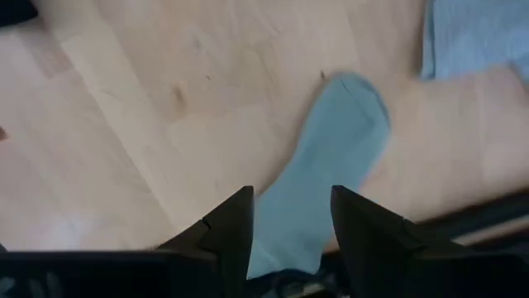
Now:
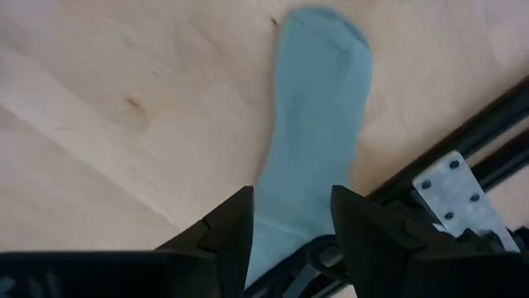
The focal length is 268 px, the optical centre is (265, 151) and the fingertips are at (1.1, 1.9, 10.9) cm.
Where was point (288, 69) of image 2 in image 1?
[320, 116]
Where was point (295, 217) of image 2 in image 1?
[278, 245]
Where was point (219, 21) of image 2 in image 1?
[280, 57]
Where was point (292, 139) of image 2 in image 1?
[300, 175]
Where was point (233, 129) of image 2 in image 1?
[253, 149]
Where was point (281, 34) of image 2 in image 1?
[325, 87]
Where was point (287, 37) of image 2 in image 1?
[329, 91]
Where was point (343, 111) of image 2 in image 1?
[351, 167]
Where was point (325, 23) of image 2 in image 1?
[361, 91]
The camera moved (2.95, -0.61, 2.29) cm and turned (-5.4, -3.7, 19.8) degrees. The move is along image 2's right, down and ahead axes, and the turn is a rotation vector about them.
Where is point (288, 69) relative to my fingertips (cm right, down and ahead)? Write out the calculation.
Same point in image 1: (320, 116)
Lens distortion: small
With the camera's turn undone = (320, 116) rotated by (5.4, 3.7, -19.8) degrees = (319, 69)
Shift in x = 319 - 288 = 31 px
Pixels from centre = 319 - 265 = 54 px
Depth = (focal length × move right - pixels from centre × move ahead) / shift = (268 × 2.95 - 54 × 2.29) / 31 = (790.6 - 123.66) / 31 = 666.94 / 31 = 21.5 cm
Right of the camera = (x - centre x) × depth / focal length = (288 - 265) × 21.5 / 268 = 1.8 cm
Down from the camera = (y - centre y) × depth / focal length = (69 - 151) × 21.5 / 268 = -6.6 cm
From the fingertips = (right, down, depth) - fingertips = (1.8, -6.6, 21.5) - (1.1, 1.9, 10.9) = (0.7, -8.5, 10.6) cm
If I closed now, would that point be between the fingertips? no
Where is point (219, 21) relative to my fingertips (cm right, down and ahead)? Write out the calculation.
Same point in image 1: (280, 57)
Lens distortion: small
With the camera's turn undone = (280, 57) rotated by (5.4, 3.7, -19.8) degrees = (259, 25)
Shift in x = 259 - 219 = 40 px
Pixels from centre = 259 - 265 = -6 px
Depth = (focal length × move right - pixels from centre × move ahead) / shift = (268 × 2.95 - (-6) × 2.29) / 40 = (790.6 - (-13.74)) / 40 = 804.34 / 40 = 20.1 cm
Right of the camera = (x - centre x) × depth / focal length = (219 - 265) × 20.1 / 268 = -3.5 cm
Down from the camera = (y - centre y) × depth / focal length = (21 - 151) × 20.1 / 268 = -9.8 cm
From the fingertips = (right, down, depth) - fingertips = (-3.5, -9.8, 20.1) - (1.1, 1.9, 10.9) = (-4.6, -11.7, 9.2) cm
If I closed now, would that point be between the fingertips? no
